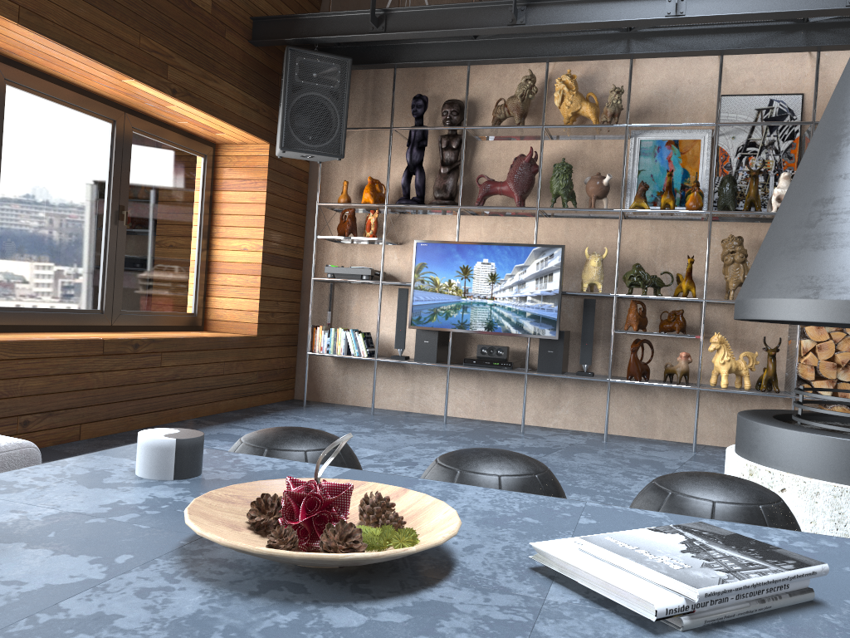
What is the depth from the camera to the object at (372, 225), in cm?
566.6
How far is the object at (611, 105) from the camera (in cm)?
505.5
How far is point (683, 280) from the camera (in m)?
4.918
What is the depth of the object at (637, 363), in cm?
500.9
